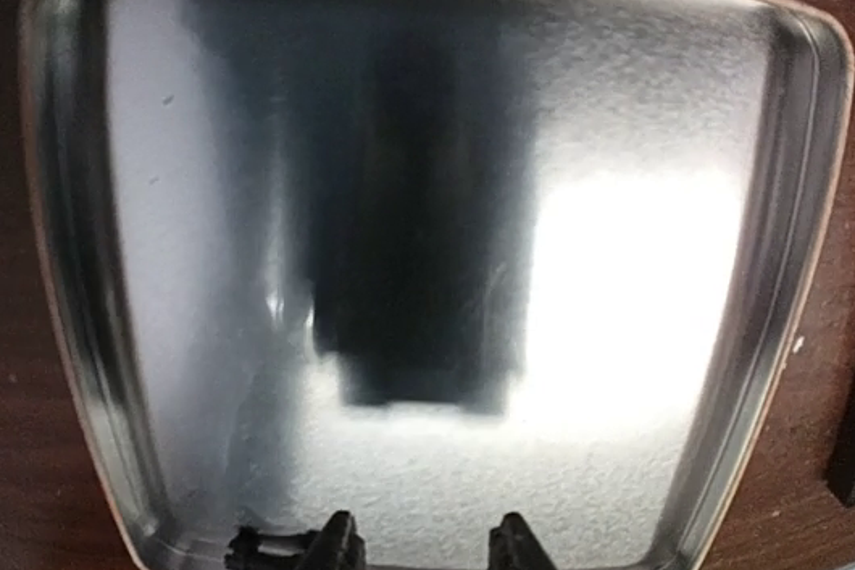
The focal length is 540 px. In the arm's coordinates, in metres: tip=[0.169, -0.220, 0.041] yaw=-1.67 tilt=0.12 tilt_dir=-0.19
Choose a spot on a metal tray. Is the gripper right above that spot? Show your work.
Metal tray: at (84, 255)
Where the gripper would land: (425, 430)
Gap right in the image ≈ -0.079 m
Gap up in the image ≈ 0.045 m
Image right, in the arm's axes = (cos(yaw), sin(yaw)) = (cos(-1.67), sin(-1.67)) = (-0.099, -0.995)
Image up, in the arm's axes = (-sin(yaw), cos(yaw)) = (0.995, -0.099)
Move = gap right × image right + gap up × image up = -0.079 × (-0.099, -0.995) + 0.045 × (0.995, -0.099) = (0.053, 0.074) m
Target = tip + move = (0.169, -0.220) + (0.053, 0.074) = (0.222, -0.146) m
Distance to move = √(0.053² + 0.074²) = 0.091 m
Lined up (within 0.02 m)? 0.091 ≥ 0.02, so no
